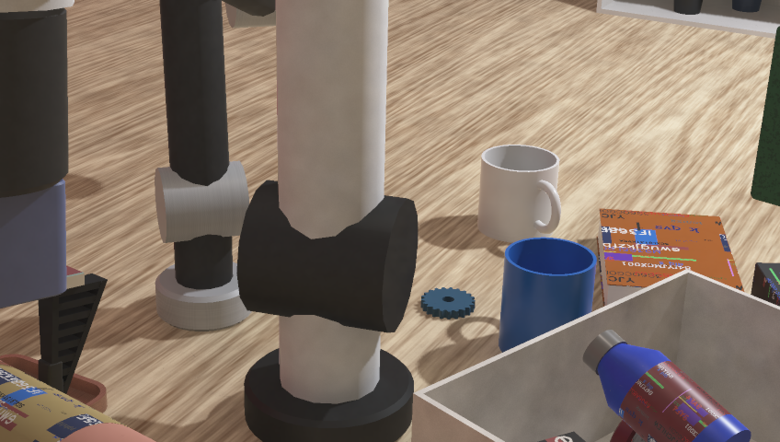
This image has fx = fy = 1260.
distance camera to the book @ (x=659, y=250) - 49.3 in.
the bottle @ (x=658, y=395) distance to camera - 32.3 in.
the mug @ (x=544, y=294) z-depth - 42.2 in.
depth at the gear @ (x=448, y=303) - 46.9 in.
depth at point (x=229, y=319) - 45.1 in.
